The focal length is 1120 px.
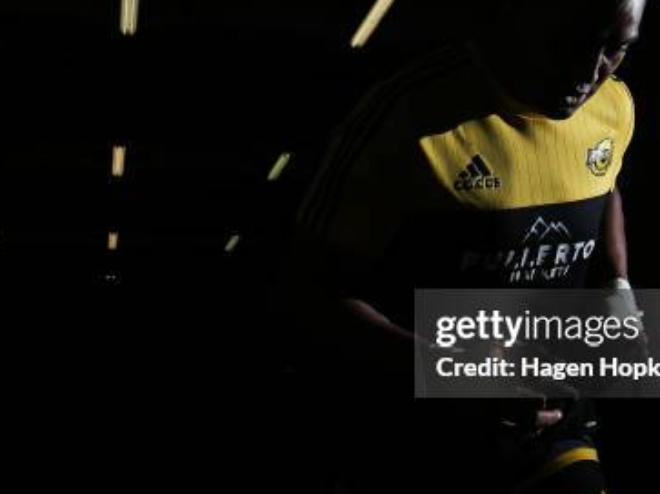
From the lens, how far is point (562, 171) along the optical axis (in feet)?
7.00

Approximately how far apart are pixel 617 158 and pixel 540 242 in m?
0.33

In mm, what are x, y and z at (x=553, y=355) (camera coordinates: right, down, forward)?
(423, 205, 2129)

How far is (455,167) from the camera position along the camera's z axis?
78.6 inches

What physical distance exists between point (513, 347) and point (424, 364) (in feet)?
0.61

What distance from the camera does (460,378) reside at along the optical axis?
192 centimetres

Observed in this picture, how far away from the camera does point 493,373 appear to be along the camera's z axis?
1.93 metres

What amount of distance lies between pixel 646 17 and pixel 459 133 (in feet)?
11.9

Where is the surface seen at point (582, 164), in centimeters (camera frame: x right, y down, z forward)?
(49, -16, 218)

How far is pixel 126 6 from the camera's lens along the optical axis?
303 inches

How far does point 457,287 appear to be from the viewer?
201cm

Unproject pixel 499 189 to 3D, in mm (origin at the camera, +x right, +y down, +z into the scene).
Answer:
(307, -104, 2036)

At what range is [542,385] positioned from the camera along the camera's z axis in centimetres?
191

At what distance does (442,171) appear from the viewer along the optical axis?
1.97m

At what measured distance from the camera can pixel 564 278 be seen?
2.14 metres

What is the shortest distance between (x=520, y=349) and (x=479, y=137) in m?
0.39
